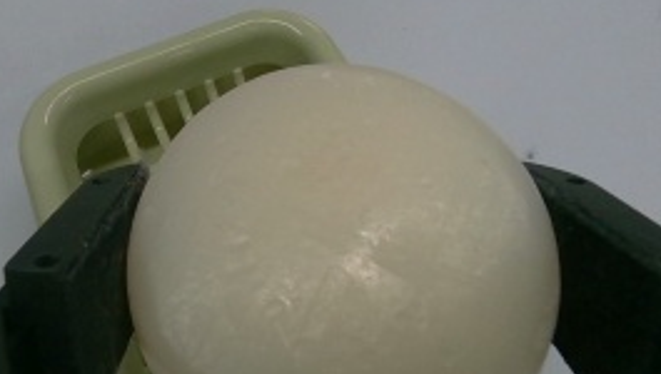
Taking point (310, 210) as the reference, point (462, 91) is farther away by 11.0 cm.
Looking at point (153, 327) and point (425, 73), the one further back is point (425, 73).
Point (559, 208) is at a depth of 8.6 cm.
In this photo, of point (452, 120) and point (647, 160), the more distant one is point (647, 160).
